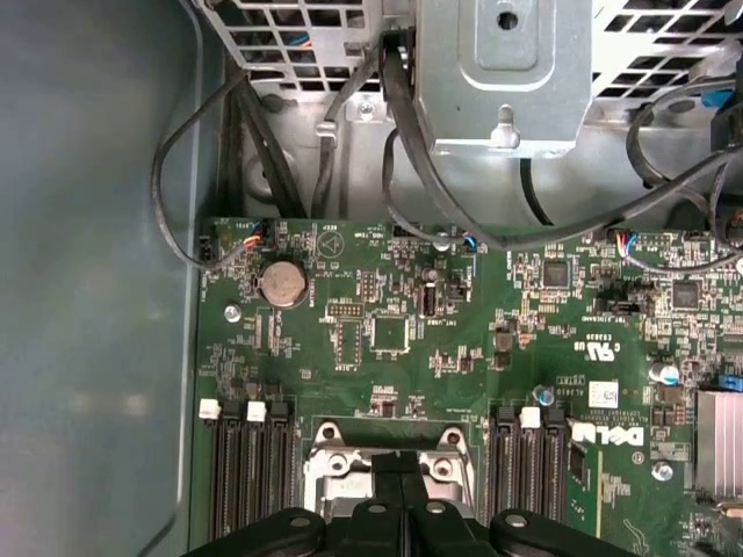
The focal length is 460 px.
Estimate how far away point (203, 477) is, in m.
0.208
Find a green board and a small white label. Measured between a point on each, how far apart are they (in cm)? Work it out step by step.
Green board: pixel (517, 322), depth: about 20.6 cm
Small white label: pixel (601, 391), depth: about 20.4 cm
Difference across the image: about 4.9 cm
Depth difference = 20.6 - 20.4 = 0.2 cm
Total distance = sqrt(difference across the image^2 + depth difference^2) = sqrt(4.9^2 + 0.2^2) = 4.9 cm
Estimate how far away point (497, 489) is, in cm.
20.2
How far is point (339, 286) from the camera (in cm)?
21.0
